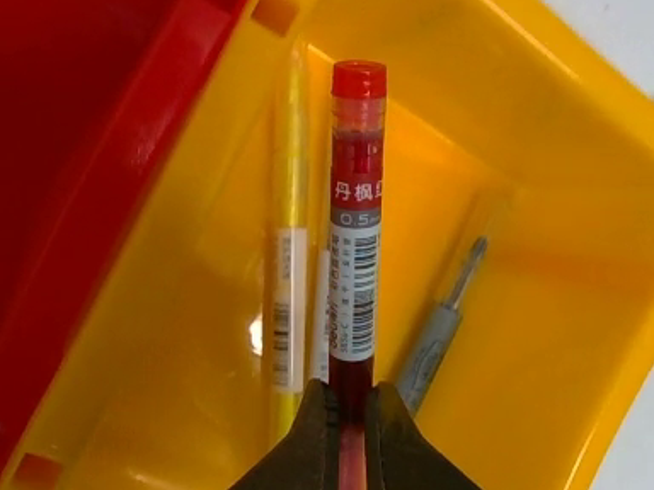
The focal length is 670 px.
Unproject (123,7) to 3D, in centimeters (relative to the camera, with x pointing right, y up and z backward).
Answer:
(-5.3, 6.2, -18.4)

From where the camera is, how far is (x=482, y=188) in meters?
0.219

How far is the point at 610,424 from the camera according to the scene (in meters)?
0.159

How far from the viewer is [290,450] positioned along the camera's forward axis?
99 mm

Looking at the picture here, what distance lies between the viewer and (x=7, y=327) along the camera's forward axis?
116mm

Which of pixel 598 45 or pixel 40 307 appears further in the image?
pixel 598 45

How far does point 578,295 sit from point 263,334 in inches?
3.60

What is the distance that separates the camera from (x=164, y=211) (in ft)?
0.389

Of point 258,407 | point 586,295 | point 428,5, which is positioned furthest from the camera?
point 258,407

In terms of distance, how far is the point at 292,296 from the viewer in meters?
0.197

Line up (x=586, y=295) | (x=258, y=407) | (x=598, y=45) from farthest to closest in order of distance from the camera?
1. (x=598, y=45)
2. (x=258, y=407)
3. (x=586, y=295)

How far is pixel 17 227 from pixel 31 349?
0.248 ft

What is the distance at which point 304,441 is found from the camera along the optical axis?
10.3 centimetres

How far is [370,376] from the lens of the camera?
0.420ft

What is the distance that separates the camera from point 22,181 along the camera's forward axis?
0.181m

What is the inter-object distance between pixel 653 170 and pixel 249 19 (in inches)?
4.11

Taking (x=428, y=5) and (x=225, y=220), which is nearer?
(x=428, y=5)

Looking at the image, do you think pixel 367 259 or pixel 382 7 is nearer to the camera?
pixel 367 259

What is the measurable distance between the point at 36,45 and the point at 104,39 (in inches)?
0.66

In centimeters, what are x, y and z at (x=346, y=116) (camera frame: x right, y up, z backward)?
(0.3, 2.1, -11.0)

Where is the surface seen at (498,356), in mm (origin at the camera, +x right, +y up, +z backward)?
(52, -34, -199)

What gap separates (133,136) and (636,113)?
0.361 feet

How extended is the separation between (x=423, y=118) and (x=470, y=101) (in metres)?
0.029
